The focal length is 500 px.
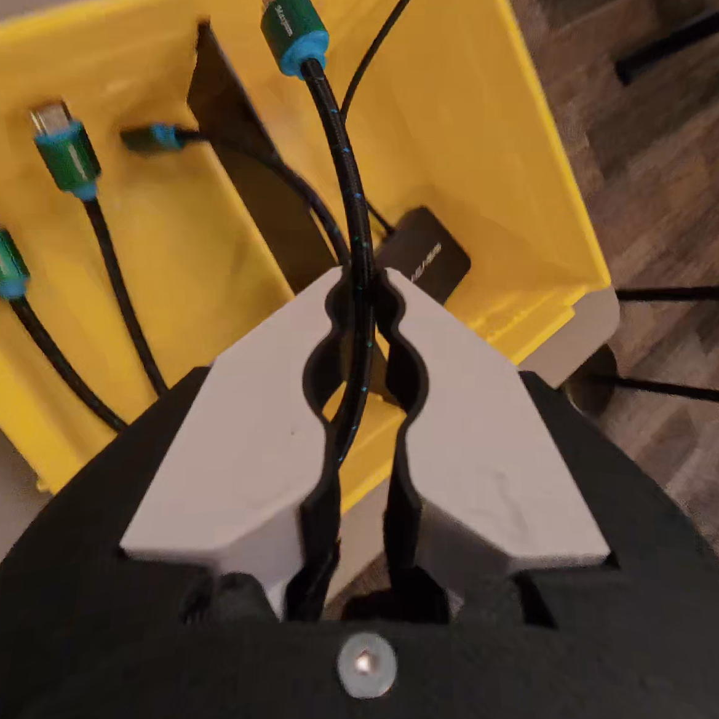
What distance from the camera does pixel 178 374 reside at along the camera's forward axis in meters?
0.280

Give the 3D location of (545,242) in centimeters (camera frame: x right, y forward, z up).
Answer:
(11.4, 29.7, 7.4)

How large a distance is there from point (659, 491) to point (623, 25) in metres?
1.853

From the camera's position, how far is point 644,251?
1.535 m

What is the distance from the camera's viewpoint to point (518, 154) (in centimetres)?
27.6

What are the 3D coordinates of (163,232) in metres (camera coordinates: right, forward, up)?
(-0.108, 0.269, 0.072)

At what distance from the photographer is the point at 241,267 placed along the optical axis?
0.290 m

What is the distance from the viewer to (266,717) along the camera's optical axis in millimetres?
49

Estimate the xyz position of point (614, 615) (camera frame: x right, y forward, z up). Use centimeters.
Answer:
(3.0, 6.0, -2.9)

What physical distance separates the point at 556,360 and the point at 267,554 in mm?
391

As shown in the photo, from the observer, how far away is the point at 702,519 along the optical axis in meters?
1.781

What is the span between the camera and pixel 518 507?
0.071 metres

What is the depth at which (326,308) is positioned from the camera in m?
0.113

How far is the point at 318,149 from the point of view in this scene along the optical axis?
0.998ft
